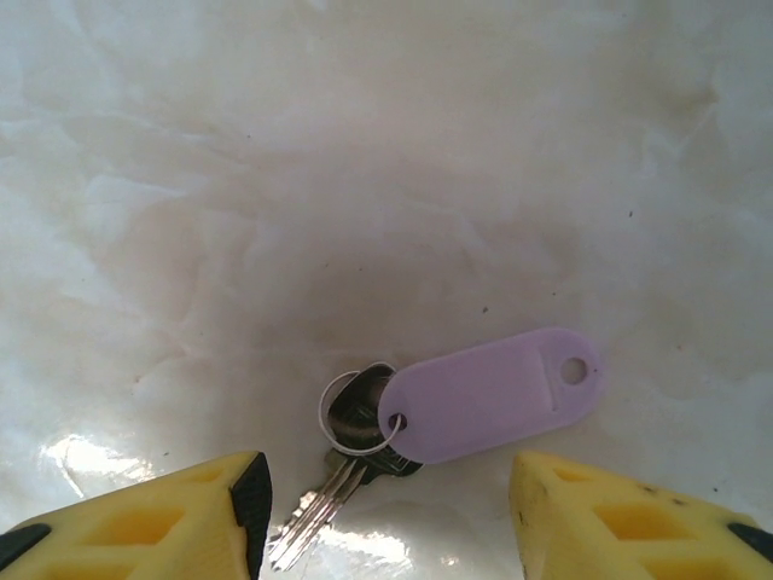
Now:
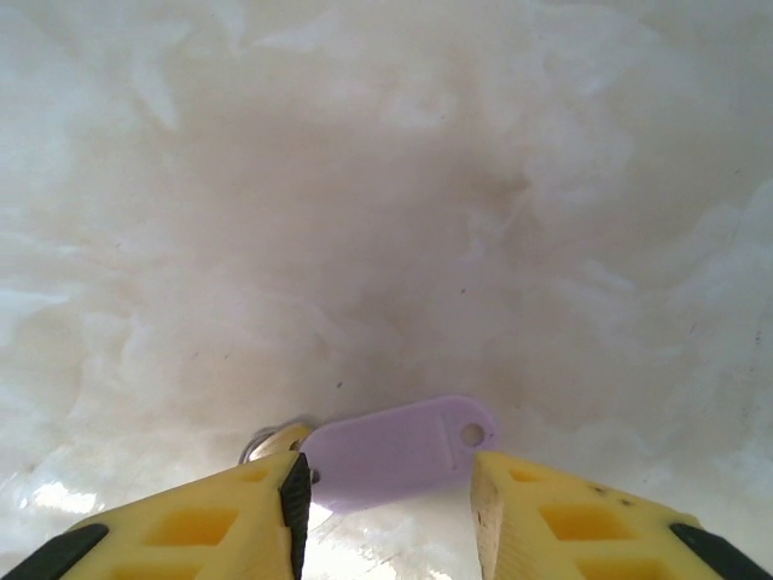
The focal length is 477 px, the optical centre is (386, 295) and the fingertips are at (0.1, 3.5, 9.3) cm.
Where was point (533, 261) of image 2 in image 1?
[712, 186]
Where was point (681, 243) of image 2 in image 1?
out of view
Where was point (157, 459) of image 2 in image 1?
[273, 380]
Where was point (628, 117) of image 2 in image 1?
out of view
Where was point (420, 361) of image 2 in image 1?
[579, 290]
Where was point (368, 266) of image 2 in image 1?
[527, 177]
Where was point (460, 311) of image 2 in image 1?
[626, 236]
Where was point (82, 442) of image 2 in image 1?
[193, 354]
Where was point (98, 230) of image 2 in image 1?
[227, 118]
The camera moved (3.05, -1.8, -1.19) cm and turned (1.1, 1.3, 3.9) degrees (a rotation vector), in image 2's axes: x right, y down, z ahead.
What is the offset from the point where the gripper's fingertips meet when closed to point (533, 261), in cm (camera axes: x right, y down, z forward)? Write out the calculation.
Same point in image 1: (712, 186)
Lens distortion: small
With the camera's turn undone = (712, 186) rotated by (-1.1, -1.3, -3.9) degrees = (687, 176)
Disparity in x = 687 - 533 = 154 px
Pixels from centre = 687 - 386 = 301 px
Depth = (focal length · move right - pixels from centre · move ahead) / disparity = (477 · 3.05 - 301 · (-1.19)) / 154 = (1454.85 - (-358.19)) / 154 = 1813.04 / 154 = 11.8 cm
Right of the camera = (x - centre x) · depth / focal length = (533 - 386) · 11.8 / 477 = 3.6 cm
Down from the camera = (y - centre y) · depth / focal length = (261 - 295) · 11.8 / 477 = -0.8 cm
Offset = (right, down, depth) - fingertips = (3.6, -0.8, 11.8) - (0.1, 3.5, 9.3) = (3.5, -4.3, 2.5) cm
Between the fingers? no
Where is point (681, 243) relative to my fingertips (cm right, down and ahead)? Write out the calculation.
Same point in image 1: out of view, so can't triangulate
Estimated depth ≈ 11.5 cm
Right of the camera = (x - centre x) · depth / focal length = (681 - 386) · 11.5 / 477 = 7.1 cm
Down from the camera = (y - centre y) · depth / focal length = (243 - 295) · 11.5 / 477 = -1.3 cm
Offset = (right, down, depth) - fingertips = (7.1, -1.3, 11.5) - (0.1, 3.5, 9.3) = (7.0, -4.8, 2.2) cm
Between the fingers? no
